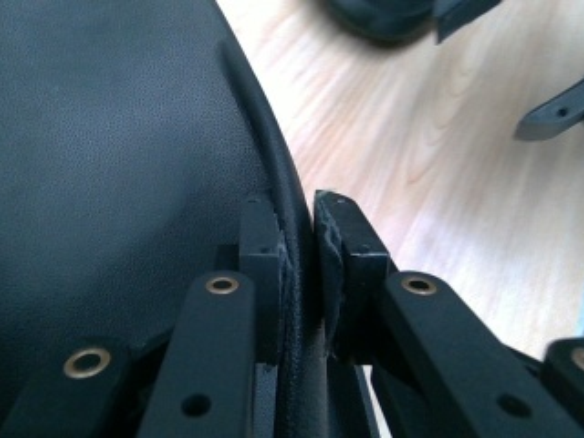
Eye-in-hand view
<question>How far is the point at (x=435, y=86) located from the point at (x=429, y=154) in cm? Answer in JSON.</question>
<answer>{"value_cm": 5.0}</answer>
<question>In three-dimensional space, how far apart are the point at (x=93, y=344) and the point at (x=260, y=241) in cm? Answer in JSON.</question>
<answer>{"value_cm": 3.8}</answer>
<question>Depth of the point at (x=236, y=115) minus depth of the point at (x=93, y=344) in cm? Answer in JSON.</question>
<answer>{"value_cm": 10.2}</answer>
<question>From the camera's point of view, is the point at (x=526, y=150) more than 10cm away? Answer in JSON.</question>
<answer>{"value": true}</answer>
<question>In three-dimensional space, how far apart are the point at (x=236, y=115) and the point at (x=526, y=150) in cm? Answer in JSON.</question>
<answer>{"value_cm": 20.6}</answer>
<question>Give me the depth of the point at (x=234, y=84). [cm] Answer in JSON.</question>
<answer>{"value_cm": 16.6}</answer>
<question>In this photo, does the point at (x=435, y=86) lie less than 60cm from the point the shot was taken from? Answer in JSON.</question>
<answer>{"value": true}</answer>
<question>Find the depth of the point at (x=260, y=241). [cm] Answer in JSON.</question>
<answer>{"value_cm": 8.6}</answer>
